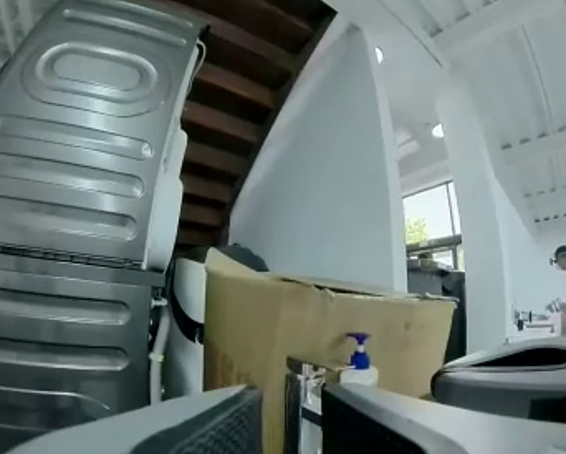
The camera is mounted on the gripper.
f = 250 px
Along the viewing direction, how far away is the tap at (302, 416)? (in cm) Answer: 26.4
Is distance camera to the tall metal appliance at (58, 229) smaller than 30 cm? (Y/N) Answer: N
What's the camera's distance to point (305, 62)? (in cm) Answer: 150.1
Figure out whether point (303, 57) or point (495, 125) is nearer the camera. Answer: point (303, 57)
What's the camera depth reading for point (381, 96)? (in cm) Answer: 113.1
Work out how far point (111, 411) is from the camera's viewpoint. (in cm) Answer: 35.7
